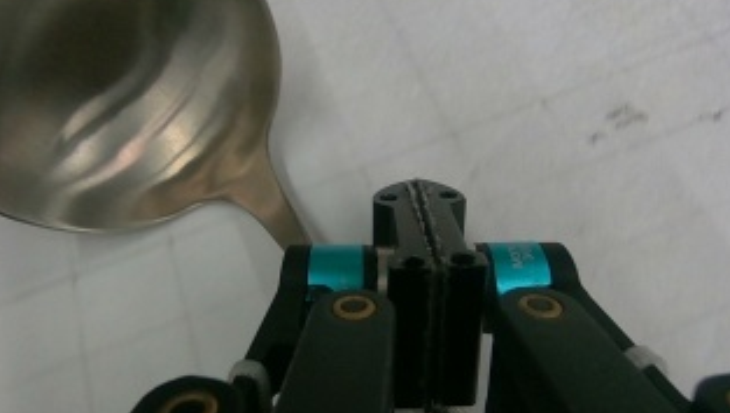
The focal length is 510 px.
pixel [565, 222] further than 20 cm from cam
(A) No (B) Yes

(A) No

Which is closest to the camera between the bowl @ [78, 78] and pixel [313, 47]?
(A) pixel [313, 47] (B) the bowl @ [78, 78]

(B) the bowl @ [78, 78]

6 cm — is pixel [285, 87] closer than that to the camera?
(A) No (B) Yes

(A) No

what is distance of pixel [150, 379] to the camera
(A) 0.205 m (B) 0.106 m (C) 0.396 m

(B) 0.106 m

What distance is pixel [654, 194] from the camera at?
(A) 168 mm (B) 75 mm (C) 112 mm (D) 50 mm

(C) 112 mm

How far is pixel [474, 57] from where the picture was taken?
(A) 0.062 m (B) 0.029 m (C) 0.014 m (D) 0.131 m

(D) 0.131 m

